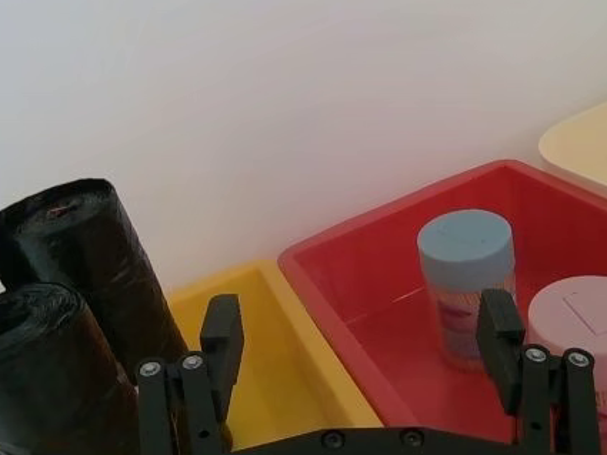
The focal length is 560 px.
Let me know whether the surface at (160, 121) is farther from the camera than 20 cm. Reply YES or NO. YES
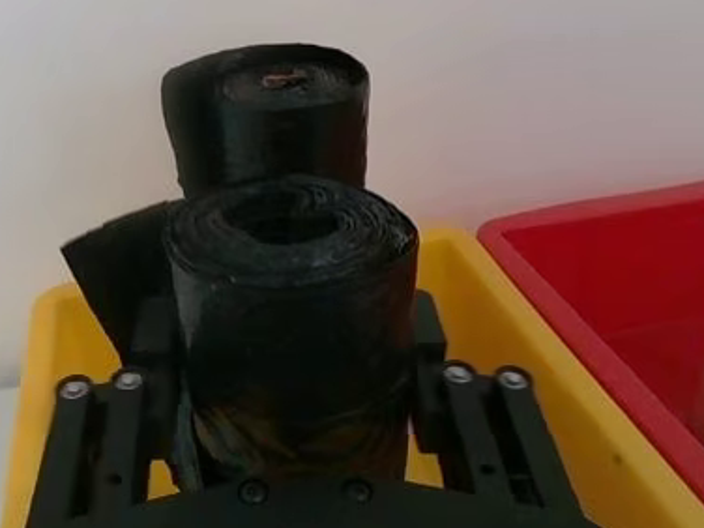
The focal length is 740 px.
Let me know whether the surface at (530, 276) is farther from the camera than 50 cm. Reply YES or NO. NO
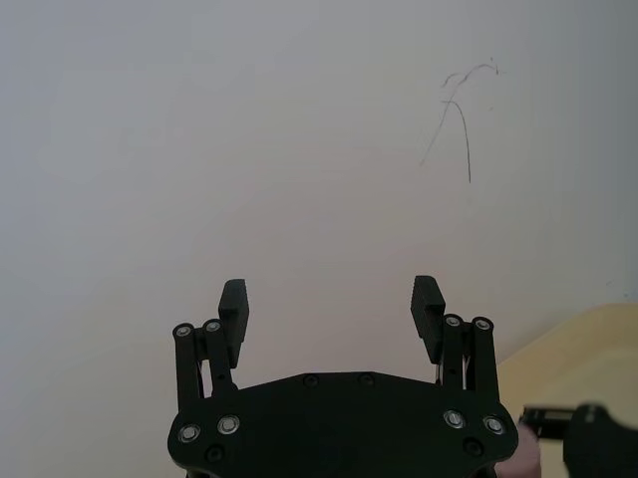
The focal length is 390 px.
Let me know whether the surface at (90, 244) is farther from the camera than 53 cm. Reply YES or NO. NO
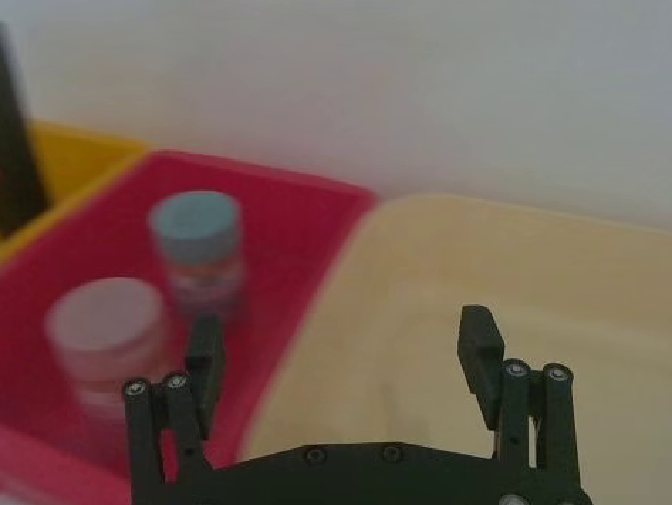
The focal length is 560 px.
Let me know whether the surface at (661, 295) is farther from the camera than 84 cm. Reply YES or NO. NO
